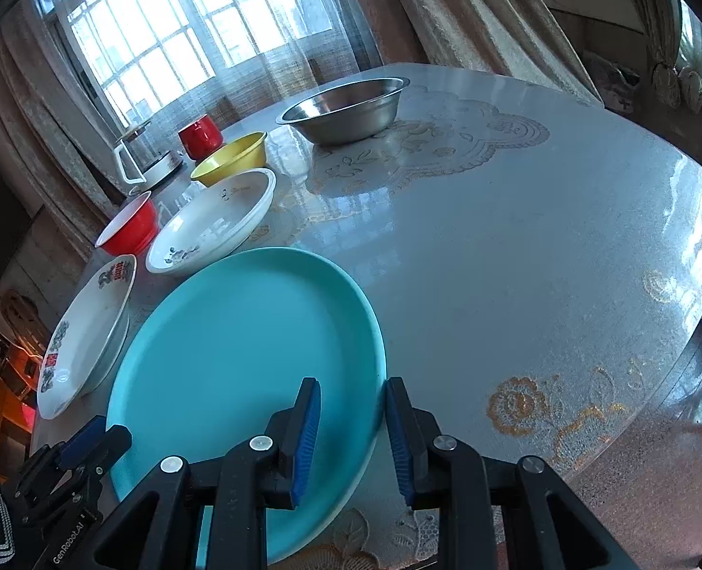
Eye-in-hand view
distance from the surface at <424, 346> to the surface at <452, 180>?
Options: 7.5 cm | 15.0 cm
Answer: 15.0 cm
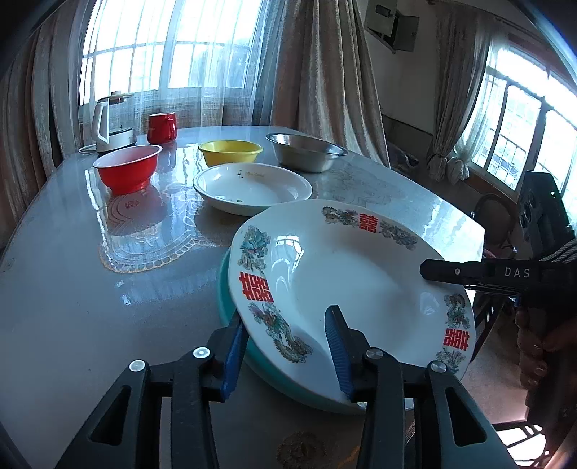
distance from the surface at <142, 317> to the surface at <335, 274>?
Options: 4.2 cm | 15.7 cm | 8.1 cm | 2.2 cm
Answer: 15.7 cm
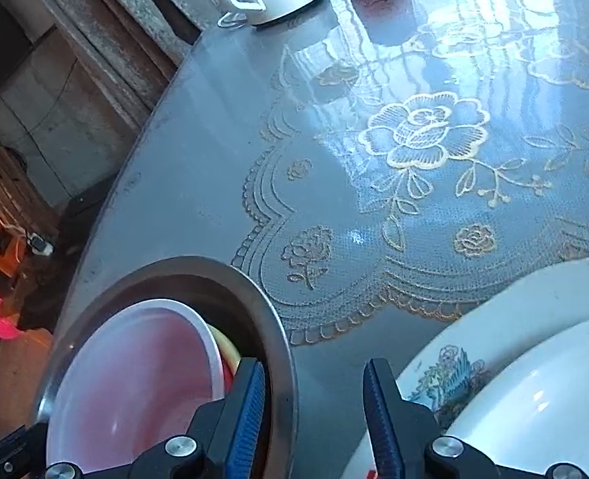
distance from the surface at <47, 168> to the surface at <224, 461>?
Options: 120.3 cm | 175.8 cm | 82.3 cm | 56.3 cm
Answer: 175.8 cm
